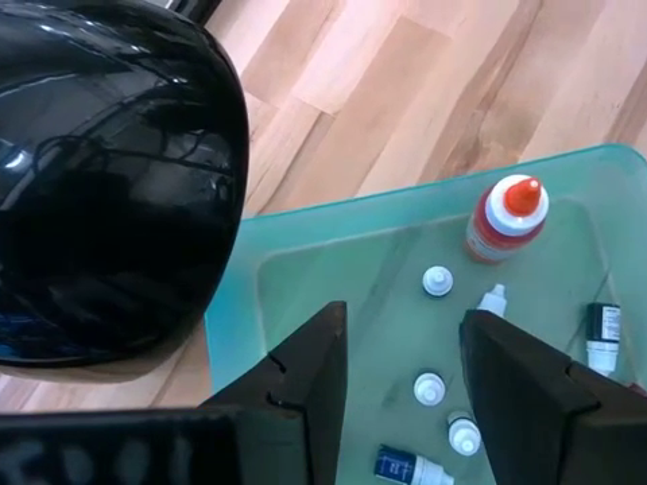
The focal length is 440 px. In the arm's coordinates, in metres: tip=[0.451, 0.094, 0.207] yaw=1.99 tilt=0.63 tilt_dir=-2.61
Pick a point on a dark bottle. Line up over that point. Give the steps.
Dark bottle: pixel (601, 338)
Going straight down, the gripper lands at: (409, 353)
Error right in the image: about 0.117 m
Error up in the image: about 0.006 m
Image right, in the arm's axes = (cos(yaw), sin(yaw)) = (cos(1.99), sin(1.99)) = (-0.407, 0.913)
Image up, in the arm's axes = (-sin(yaw), cos(yaw)) = (-0.913, -0.407)
Move = error right * image right + error up * image up = 0.117 * (-0.407, 0.913) + 0.006 * (-0.913, -0.407) = (-0.053, 0.104) m
Goal = tip + move = (0.451, 0.094) + (-0.053, 0.104) = (0.398, 0.198) m
Length of the move = sqrt((-0.053)^2 + 0.104^2) = 0.117 m
Lined up already (within 0.02 m)? 0.117 >= 0.02, so no
